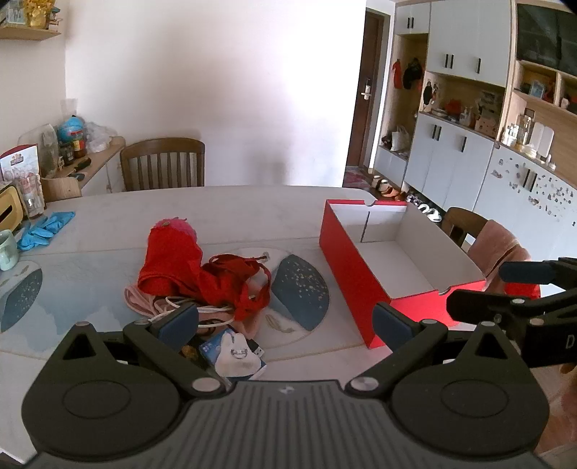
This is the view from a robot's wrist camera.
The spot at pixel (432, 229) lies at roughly 0.503 m from the camera.
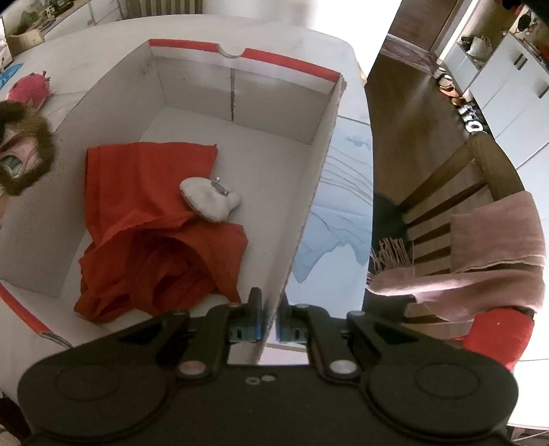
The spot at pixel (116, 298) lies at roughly 0.184 m from the camera.
